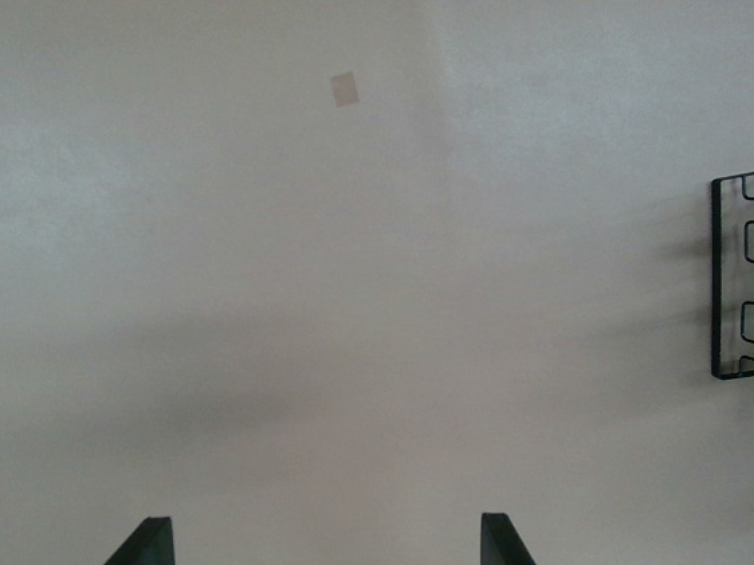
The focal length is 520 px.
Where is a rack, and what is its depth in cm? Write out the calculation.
Location: (715, 269)
Opposite edges: (748, 173), (748, 376)
Apparent size = 376 - 173 = 203 px
True size ≈ 22.7 cm
Distance = focal length * true size / apparent size = 520 * 22.7 / 203 = 58.1 cm
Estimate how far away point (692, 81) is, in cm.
52.4
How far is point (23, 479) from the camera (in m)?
0.623
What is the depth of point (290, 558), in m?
0.651
